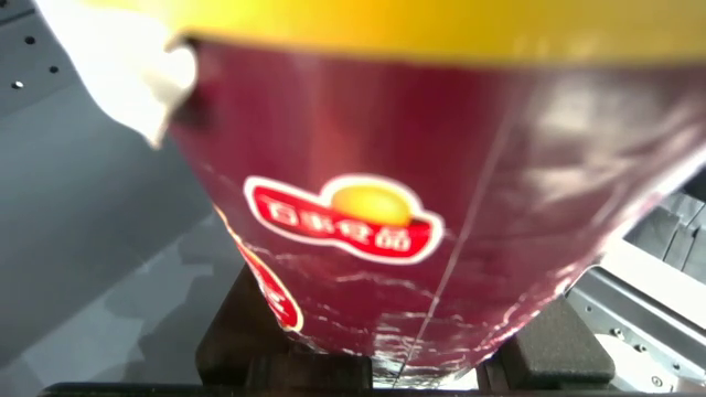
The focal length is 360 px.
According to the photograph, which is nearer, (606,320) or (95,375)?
(95,375)

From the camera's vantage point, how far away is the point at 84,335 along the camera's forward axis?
0.637ft

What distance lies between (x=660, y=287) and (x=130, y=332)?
0.46 metres

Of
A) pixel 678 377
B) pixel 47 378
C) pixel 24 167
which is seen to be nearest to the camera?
pixel 47 378

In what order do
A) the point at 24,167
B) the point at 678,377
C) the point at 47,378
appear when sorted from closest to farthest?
the point at 47,378 < the point at 24,167 < the point at 678,377

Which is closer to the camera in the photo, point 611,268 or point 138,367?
point 138,367

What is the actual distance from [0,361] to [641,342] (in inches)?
19.07

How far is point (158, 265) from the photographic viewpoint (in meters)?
0.22

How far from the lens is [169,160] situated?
9.83 inches

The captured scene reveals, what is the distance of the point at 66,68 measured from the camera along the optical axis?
25.9 cm

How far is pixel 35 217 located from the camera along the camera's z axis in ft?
0.72

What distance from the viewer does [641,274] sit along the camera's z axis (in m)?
0.36

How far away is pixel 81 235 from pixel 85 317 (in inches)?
2.01

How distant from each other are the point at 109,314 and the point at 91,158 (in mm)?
109

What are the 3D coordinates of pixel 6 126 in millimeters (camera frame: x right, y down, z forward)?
(-235, -52, 241)

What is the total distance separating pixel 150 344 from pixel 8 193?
13.5 cm

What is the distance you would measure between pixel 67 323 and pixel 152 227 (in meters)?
0.07

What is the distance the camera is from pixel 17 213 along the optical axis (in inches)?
8.56

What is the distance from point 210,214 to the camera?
23.7 cm

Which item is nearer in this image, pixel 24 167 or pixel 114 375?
pixel 114 375

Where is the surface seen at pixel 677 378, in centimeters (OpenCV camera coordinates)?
(29.6, 16.0, 32.7)

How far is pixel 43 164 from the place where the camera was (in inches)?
9.20

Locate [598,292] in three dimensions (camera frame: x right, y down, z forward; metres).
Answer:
(0.248, 0.091, 0.361)
